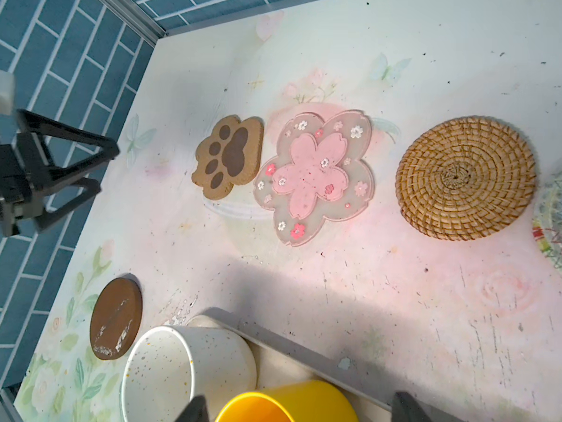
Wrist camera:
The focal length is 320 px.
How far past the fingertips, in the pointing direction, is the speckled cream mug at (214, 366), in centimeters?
12.6 cm from the fingertips.
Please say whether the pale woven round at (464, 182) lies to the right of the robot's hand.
Yes
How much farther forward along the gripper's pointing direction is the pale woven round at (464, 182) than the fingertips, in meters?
0.200 m or so.
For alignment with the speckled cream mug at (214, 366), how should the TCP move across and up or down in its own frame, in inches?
Move the gripper 2.6 in left and 5.1 in down.
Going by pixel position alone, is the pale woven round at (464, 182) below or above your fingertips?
The pale woven round at (464, 182) appears above the fingertips in the image.
